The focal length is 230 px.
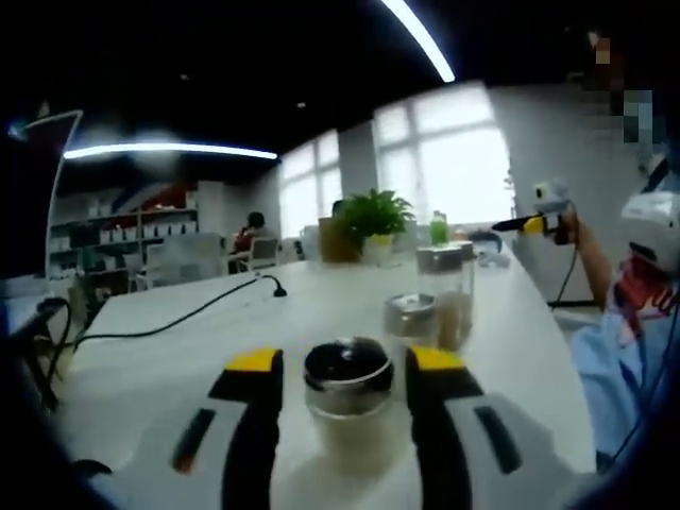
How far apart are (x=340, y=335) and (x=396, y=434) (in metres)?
0.199

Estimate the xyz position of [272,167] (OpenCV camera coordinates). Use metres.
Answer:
(-1.611, -1.854, 4.417)

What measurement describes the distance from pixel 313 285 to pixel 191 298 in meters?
0.403

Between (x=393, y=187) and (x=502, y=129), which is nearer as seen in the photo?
(x=502, y=129)

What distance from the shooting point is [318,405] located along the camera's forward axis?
0.274 ft

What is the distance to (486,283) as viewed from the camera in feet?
1.575

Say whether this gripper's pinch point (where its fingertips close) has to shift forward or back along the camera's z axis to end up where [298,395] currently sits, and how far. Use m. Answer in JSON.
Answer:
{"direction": "forward", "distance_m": 0.052}

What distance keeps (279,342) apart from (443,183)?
256.8 centimetres

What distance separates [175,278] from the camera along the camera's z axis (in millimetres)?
1143

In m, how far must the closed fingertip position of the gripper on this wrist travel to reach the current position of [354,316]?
0.270

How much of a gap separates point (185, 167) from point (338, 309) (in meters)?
5.314

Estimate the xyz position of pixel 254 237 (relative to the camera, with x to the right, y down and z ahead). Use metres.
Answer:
(-1.145, -0.186, 2.603)

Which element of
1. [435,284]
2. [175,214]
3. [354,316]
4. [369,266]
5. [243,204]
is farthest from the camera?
[243,204]

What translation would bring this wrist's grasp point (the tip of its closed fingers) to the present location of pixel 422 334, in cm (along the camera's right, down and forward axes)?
(6.1, 1.2, 3.1)

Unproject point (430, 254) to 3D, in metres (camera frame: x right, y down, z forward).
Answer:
(0.093, 0.002, 0.234)

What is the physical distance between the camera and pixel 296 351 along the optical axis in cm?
26.8

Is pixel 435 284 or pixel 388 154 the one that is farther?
pixel 388 154

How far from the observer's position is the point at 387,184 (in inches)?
110.74

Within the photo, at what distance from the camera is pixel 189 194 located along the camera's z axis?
390.7 cm

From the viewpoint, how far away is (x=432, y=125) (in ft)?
7.482

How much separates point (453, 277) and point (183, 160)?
5.490 m

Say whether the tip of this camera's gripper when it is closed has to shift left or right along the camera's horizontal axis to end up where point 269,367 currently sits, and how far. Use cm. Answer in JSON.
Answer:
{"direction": "left", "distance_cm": 3.0}

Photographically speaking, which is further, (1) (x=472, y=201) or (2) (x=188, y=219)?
(2) (x=188, y=219)

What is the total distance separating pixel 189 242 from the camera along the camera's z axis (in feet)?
3.986

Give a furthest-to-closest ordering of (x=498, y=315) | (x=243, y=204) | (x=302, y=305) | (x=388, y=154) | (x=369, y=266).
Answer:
(x=243, y=204) → (x=388, y=154) → (x=369, y=266) → (x=302, y=305) → (x=498, y=315)

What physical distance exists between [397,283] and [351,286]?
0.431 feet

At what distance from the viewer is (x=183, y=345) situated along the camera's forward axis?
258 millimetres
